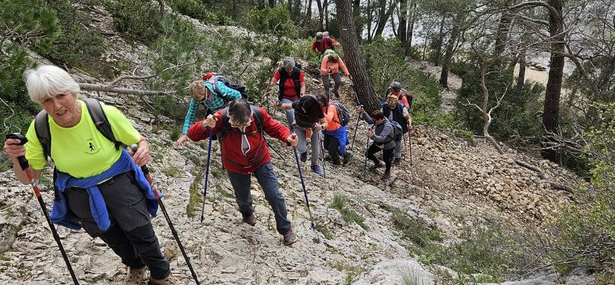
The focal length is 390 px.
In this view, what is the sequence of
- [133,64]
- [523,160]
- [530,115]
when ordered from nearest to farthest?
[133,64] → [523,160] → [530,115]

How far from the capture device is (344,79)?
12635mm

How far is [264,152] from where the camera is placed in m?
4.19

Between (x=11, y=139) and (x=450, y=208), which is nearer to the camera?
(x=11, y=139)

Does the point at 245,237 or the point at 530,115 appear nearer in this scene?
the point at 245,237

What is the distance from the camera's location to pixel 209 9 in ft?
55.3

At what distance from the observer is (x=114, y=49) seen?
8256 mm

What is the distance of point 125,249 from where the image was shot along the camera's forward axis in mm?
3189

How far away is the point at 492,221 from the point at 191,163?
5730 millimetres

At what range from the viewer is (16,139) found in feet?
8.14

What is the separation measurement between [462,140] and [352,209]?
20.1 ft

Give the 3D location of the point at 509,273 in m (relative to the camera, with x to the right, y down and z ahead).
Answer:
(2.21, 1.44, 4.41)

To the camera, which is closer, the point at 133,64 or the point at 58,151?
the point at 58,151

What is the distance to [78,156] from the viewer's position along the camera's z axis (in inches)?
99.5

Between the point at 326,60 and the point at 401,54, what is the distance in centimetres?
794

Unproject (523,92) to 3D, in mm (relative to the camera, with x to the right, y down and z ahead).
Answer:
(7839, -1824, 14514)

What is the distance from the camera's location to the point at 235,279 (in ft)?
13.0

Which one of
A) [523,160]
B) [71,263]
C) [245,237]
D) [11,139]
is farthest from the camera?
[523,160]

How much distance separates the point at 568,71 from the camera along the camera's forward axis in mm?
21700

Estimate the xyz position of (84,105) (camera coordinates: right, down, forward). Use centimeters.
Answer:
(-152, -25, 254)

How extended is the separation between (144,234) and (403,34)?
67.7ft

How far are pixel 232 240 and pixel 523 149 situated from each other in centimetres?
1079

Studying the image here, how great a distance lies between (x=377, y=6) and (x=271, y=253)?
23.0 metres
